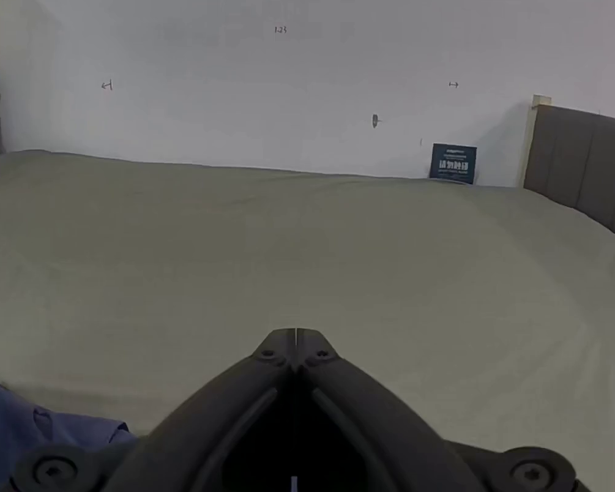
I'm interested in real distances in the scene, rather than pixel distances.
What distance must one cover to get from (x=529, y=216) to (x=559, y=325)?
46.4 centimetres

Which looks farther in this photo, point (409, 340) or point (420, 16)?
point (420, 16)

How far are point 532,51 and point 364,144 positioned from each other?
0.750 m

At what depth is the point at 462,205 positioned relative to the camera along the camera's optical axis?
0.878 meters

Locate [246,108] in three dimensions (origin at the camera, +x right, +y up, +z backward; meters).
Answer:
(-0.202, 0.450, -1.073)

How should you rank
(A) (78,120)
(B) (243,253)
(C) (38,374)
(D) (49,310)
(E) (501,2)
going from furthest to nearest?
(A) (78,120) → (E) (501,2) → (B) (243,253) → (D) (49,310) → (C) (38,374)

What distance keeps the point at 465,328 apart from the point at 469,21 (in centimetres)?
105.2

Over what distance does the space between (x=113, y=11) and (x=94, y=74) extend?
244 millimetres

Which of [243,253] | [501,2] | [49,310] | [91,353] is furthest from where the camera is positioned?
[501,2]

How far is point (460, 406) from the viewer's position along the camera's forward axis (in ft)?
1.058

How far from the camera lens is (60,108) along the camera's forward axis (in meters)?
1.055

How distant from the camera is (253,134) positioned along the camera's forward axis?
3.653 feet

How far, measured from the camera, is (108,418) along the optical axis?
0.271 m

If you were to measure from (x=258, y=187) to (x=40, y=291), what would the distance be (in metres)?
0.620

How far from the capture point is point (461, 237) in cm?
68.4

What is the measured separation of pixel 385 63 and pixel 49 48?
128.5 cm

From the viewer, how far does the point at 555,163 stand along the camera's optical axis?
0.891 metres

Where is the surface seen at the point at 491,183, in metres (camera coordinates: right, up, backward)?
(0.699, 0.214, -1.190)

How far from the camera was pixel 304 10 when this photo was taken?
0.927 m

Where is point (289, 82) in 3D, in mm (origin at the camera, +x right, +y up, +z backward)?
(-59, 527, -1036)

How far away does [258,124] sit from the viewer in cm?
109.8

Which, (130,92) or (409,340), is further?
(130,92)

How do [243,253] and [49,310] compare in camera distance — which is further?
[243,253]
